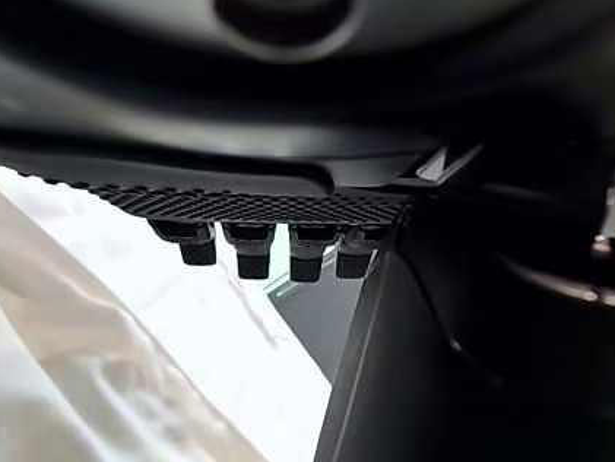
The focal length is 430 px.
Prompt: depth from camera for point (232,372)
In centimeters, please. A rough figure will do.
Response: 48 cm

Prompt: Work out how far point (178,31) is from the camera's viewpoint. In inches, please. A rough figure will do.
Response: 2 in

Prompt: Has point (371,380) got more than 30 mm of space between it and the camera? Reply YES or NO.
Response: YES

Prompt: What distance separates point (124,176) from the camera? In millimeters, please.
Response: 66 mm

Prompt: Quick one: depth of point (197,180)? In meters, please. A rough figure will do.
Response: 0.07 m

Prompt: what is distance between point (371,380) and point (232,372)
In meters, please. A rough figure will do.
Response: 0.45 m

